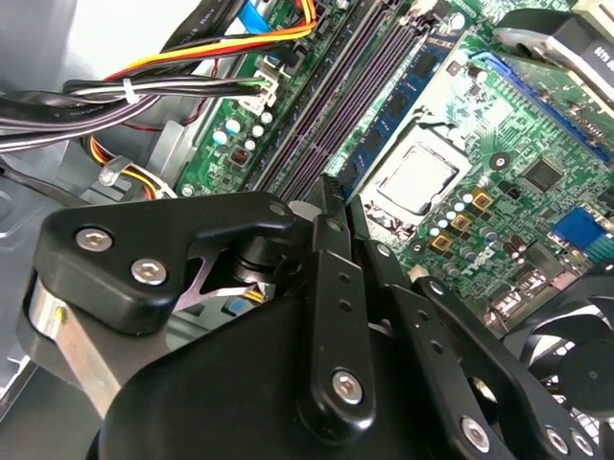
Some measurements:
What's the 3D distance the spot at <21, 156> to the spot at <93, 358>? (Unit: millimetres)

131 millimetres

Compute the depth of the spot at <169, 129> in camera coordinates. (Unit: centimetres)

21.7 centimetres

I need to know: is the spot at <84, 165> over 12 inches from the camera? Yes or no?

no

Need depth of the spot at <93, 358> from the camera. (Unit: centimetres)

6.7 centimetres

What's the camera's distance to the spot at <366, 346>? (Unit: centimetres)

7.7 centimetres

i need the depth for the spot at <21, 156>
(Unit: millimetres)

156 millimetres

